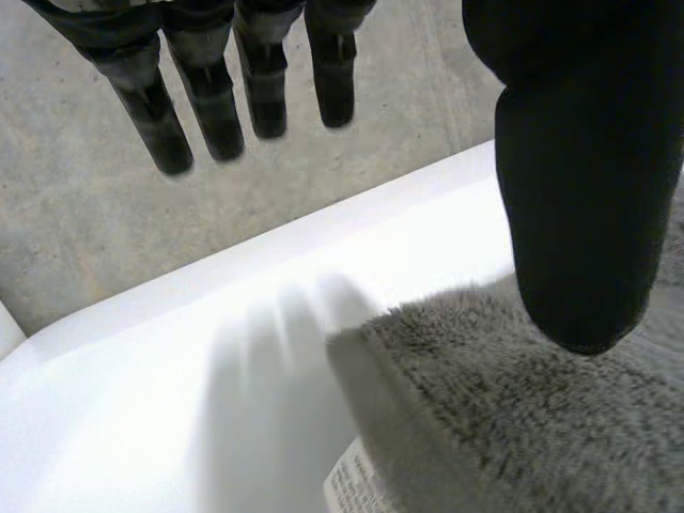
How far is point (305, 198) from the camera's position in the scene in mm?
518

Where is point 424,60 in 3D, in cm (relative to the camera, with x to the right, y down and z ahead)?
(9.9, -24.3, 50.7)

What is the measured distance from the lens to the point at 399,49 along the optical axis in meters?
0.497

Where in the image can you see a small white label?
[344, 491]

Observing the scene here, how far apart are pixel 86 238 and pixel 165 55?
0.222 meters

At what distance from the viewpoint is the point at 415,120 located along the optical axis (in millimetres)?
524

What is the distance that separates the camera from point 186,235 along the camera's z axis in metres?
0.497

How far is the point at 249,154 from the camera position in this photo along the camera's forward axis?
0.490 m

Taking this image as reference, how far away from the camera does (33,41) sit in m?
0.416

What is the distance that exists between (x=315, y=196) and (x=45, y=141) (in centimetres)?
29.6

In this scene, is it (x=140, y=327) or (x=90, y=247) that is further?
(x=90, y=247)

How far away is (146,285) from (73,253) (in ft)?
0.298

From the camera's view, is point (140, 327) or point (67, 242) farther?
point (67, 242)

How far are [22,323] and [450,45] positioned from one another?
1.966 ft

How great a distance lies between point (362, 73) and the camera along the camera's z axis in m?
0.496

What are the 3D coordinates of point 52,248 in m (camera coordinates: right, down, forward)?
(-0.326, -0.013, 0.468)

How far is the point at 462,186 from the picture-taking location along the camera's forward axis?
0.402 m

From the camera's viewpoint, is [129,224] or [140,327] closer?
[140,327]
